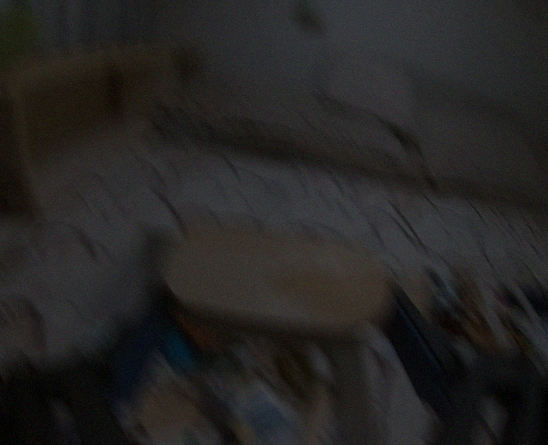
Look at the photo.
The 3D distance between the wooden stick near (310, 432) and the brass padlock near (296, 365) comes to 8.7 centimetres.
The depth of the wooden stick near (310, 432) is 21.0 centimetres.
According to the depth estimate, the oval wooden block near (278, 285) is 9.9 centimetres from the camera.
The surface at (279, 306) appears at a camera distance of 9.4 centimetres.
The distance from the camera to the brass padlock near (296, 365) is 29.1 centimetres.
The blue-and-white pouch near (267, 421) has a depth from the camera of 22.3 centimetres.
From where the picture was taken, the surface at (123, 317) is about 30.4 centimetres away.
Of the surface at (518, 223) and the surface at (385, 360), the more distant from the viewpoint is the surface at (518, 223).
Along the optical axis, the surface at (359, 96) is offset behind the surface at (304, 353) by 64.3 centimetres.
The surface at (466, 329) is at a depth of 37.2 centimetres.
